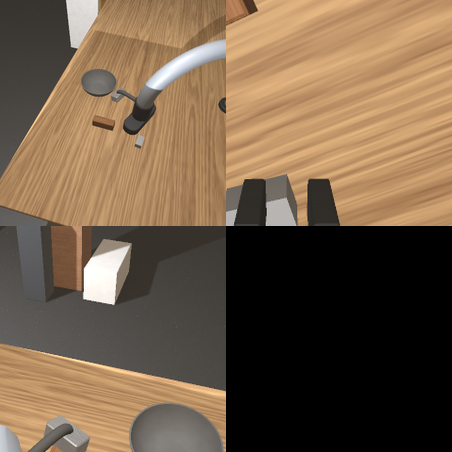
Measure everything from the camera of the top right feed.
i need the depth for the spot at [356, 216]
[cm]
20.1 centimetres
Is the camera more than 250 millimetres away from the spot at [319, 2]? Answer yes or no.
no
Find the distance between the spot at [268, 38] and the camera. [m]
0.139 metres
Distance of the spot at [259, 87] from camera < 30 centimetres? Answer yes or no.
yes
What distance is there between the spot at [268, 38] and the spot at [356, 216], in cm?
13.8 centimetres
